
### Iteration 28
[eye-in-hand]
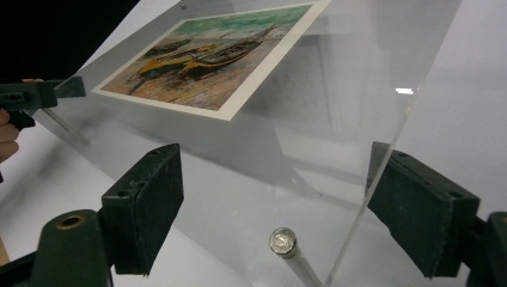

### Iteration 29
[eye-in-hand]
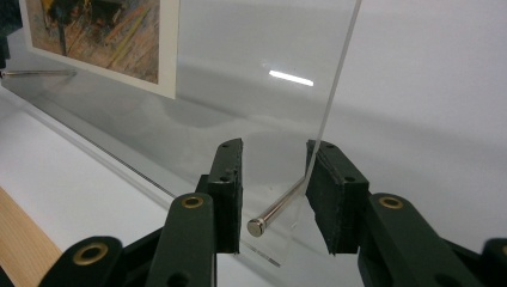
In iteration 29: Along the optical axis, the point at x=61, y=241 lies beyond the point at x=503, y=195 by 5.2 cm.
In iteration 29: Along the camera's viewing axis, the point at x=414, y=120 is 16.7 cm out.
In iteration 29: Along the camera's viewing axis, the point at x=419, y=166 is 14.9 cm out.
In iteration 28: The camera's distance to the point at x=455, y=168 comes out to 12.0 cm.
